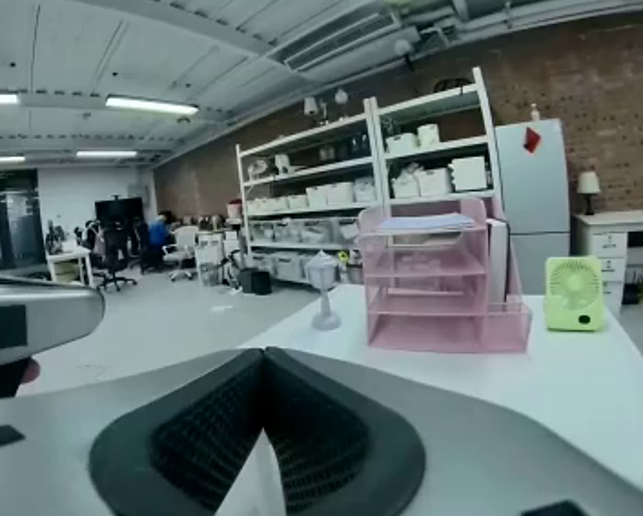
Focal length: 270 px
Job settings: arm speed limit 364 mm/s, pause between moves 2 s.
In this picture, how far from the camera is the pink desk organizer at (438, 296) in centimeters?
60
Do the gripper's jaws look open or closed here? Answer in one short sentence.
The gripper looks closed, with its dark jaws meeting at the far end.
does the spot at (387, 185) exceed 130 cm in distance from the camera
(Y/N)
Y
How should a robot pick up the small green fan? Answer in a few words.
Grip its sides gently, keeping it upright.
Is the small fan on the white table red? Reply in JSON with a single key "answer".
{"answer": "no"}
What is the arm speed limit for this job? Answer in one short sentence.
The arm speed limit is 364 mm/s.
